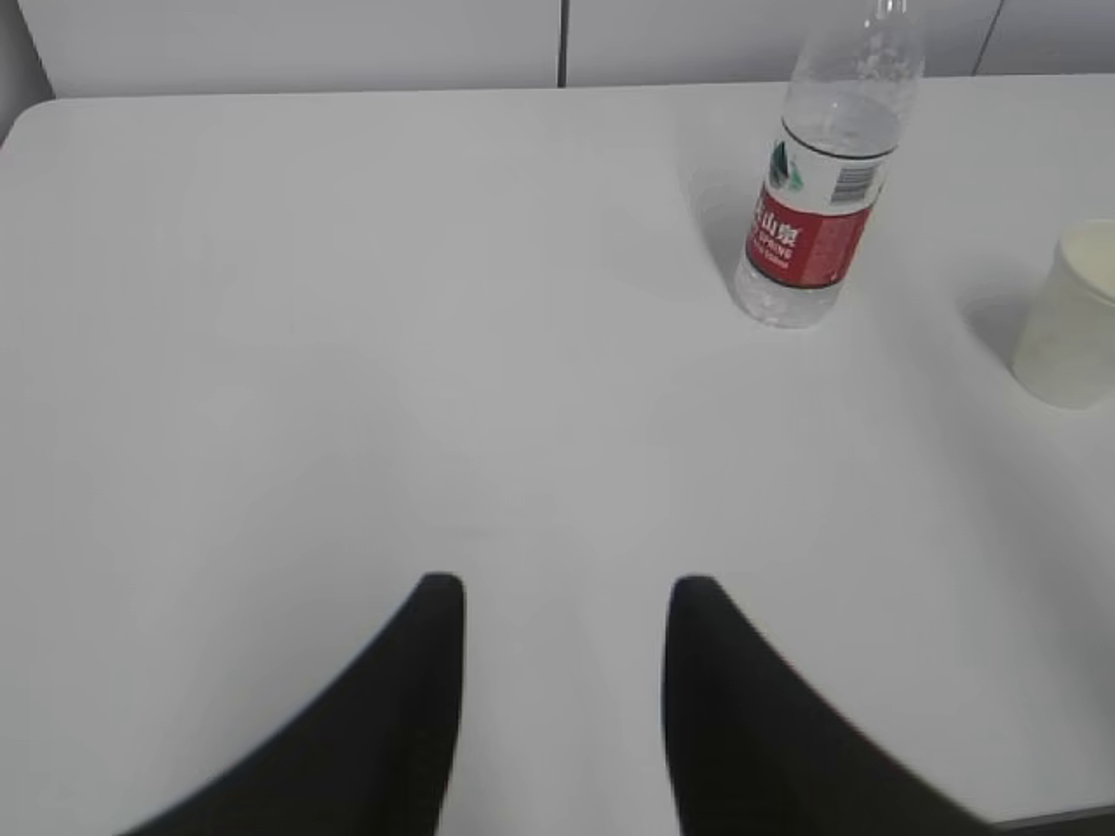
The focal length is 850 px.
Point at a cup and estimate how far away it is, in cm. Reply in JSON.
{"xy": [1070, 317], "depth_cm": 44.6}
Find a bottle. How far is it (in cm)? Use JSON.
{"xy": [821, 192], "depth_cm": 44.2}
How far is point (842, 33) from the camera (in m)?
0.404
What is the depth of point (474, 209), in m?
0.579
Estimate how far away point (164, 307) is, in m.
0.499
